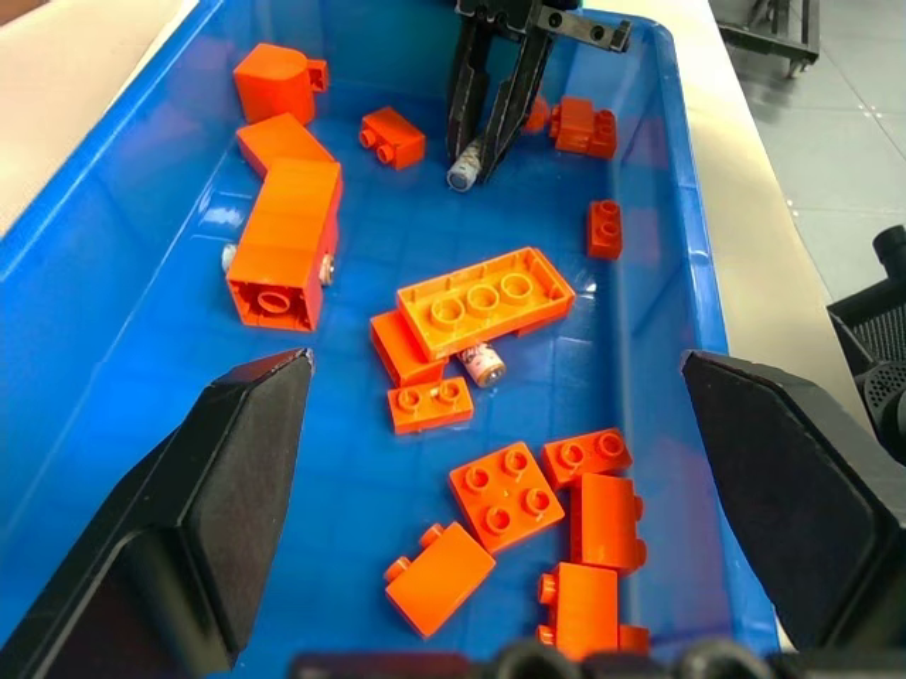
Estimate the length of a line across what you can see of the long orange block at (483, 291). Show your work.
True size ≈ 3.0 cm
Edges: (475, 265), (498, 335)
Size in the image = √((498 − 475)² + (335 − 265)²) = 74 px
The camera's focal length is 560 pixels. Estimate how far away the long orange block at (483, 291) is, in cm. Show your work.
Depth = focal length × true size ÷ size in the image = 560 × 3.0 ÷ 74 = 22.7 cm
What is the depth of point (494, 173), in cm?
28.3
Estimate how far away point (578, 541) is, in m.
0.174
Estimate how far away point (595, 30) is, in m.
0.241
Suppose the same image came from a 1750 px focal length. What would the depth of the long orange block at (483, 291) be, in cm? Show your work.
Depth = focal length × true size ÷ size in the image = 1750 × 3.0 ÷ 74 = 70.9 cm
